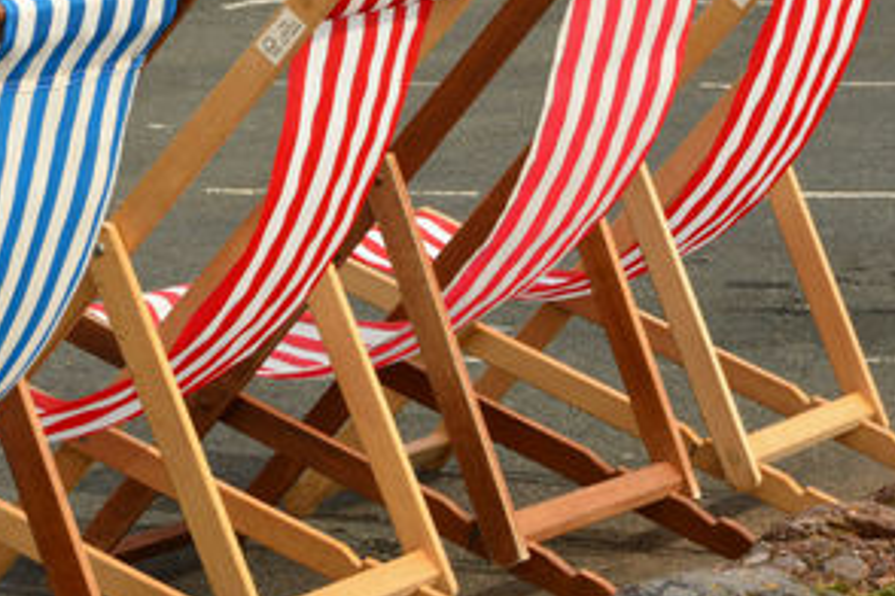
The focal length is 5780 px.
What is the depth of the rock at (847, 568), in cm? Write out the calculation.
Endpoints: (824, 564), (870, 572)
True size ≈ 7.7 cm
Size in the image = sqrt((870 - 824)^2 + (572 - 564)^2) = 47 px
Distance = focal length * true size / size in the image = 5780 * 7.7 / 47 = 946.9 cm
